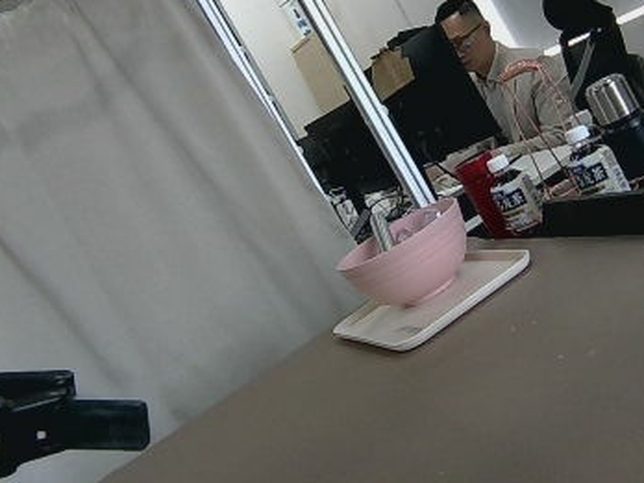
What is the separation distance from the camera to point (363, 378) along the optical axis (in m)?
1.04

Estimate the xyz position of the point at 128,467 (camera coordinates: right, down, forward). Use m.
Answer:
(-0.274, 0.322, 1.293)

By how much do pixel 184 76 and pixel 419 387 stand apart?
1.27m

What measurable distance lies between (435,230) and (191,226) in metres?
0.92

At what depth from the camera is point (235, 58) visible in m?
2.02

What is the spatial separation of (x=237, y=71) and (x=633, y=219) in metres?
1.25

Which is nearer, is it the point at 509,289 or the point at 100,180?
the point at 509,289

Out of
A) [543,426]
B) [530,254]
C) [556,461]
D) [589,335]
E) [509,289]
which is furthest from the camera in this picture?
[530,254]

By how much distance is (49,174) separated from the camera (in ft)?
6.25

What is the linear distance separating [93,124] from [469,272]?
1.05m

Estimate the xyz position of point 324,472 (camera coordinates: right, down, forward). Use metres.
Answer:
(0.004, 0.219, 0.836)

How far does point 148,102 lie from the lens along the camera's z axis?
1.96 meters

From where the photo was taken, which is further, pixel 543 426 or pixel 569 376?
pixel 569 376

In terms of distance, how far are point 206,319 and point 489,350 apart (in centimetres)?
116.0

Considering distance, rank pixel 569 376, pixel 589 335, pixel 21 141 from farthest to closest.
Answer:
pixel 21 141, pixel 589 335, pixel 569 376

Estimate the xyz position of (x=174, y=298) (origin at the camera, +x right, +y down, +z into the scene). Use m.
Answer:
(-0.321, 0.124, 1.945)

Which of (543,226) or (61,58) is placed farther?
(61,58)

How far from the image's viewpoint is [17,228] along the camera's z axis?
1.88 meters

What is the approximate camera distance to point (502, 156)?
1.26m

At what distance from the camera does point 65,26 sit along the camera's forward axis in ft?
6.32

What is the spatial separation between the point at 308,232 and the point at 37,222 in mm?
583

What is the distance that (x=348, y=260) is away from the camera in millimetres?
1284

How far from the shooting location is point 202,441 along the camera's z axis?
3.907 feet
